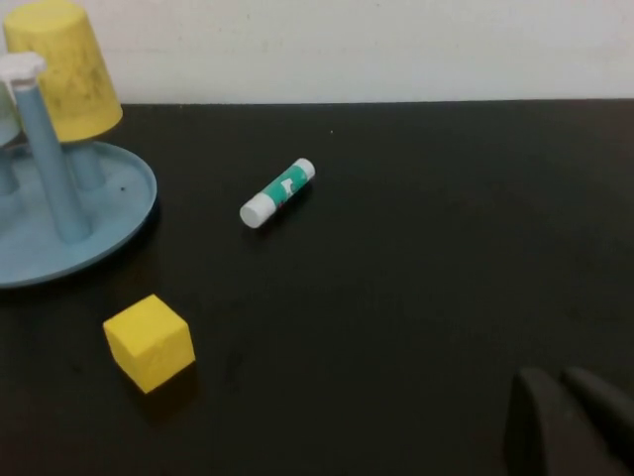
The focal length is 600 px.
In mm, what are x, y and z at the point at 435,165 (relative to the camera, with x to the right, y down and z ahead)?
(111, -71, 527)

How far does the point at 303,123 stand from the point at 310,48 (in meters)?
0.077

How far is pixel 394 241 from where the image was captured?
1.466 ft

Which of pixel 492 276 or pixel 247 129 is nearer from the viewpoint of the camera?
pixel 492 276

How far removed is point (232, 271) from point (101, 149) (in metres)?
0.194

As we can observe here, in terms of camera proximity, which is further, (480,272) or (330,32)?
(330,32)

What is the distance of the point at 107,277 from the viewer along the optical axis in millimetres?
417

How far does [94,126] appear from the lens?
1.462 ft

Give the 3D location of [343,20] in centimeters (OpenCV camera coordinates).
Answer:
(3.3, -21.7, 57.8)

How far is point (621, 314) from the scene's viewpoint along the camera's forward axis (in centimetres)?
39.1

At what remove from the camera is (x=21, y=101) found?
371mm

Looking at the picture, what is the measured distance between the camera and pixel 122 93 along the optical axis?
615 millimetres

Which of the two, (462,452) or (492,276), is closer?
(462,452)

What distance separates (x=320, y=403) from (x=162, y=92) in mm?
403

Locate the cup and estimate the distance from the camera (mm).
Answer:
(65, 67), 418 mm

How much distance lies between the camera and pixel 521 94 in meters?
0.635

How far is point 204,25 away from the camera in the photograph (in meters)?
0.574

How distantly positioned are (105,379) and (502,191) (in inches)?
13.27
